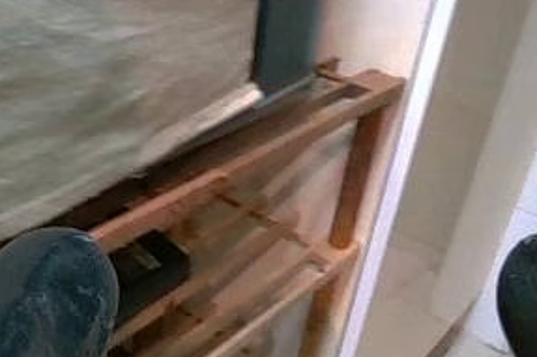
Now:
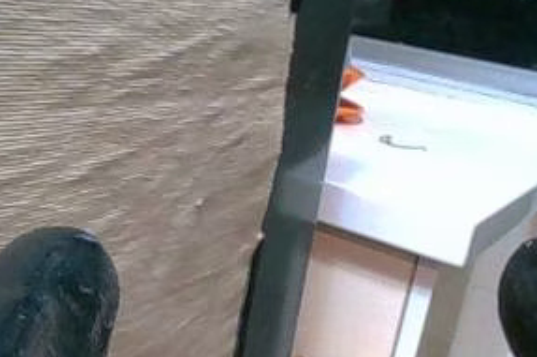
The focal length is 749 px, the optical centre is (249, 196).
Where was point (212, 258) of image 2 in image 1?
out of view
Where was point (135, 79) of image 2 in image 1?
out of view
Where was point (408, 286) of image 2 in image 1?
out of view
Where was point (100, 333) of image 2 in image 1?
on the gripper
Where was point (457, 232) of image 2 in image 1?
out of view
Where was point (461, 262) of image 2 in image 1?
out of view
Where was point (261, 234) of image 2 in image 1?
out of view
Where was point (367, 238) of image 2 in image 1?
out of view
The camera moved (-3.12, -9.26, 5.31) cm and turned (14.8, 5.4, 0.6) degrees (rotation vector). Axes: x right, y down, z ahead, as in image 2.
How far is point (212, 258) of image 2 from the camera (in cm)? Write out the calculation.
Same point in image 1: out of view, so can't triangulate
Depth: about 37.8 cm
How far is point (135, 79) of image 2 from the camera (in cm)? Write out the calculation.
Same point in image 1: out of view, so can't triangulate
Depth: about 28.9 cm
